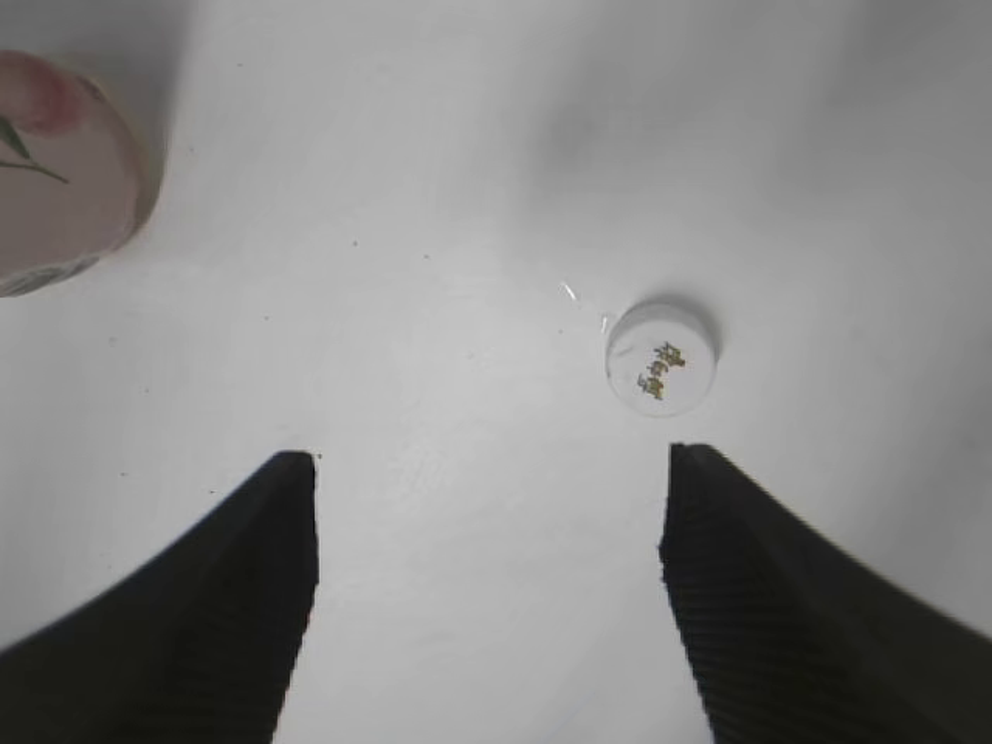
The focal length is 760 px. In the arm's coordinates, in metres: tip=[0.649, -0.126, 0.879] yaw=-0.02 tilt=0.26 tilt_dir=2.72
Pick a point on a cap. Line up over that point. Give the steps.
Cap: at (662, 361)
Going straight down, the gripper lands at: (570, 322)
Gap right in the image ≈ 0.026 m
Gap up in the image ≈ -0.006 m
Image right, in the arm's axes = (cos(yaw), sin(yaw)) = (cos(-0.02), sin(-0.02)) = (1.000, -0.020)
Image up, in the arm's axes = (-sin(yaw), cos(yaw)) = (0.020, 1.000)
Move = gap right × image right + gap up × image up = 0.026 × (1.000, -0.020) + (-0.006) × (0.020, 1.000) = (0.026, -0.007) m
New position = tip + move = (0.649, -0.126) + (0.026, -0.007) = (0.675, -0.133) m
Distance to move = √(0.026² + (-0.007)²) = 0.027 m
Lined up before moving (within 0.02 m)? 0.027 ≥ 0.02, so no
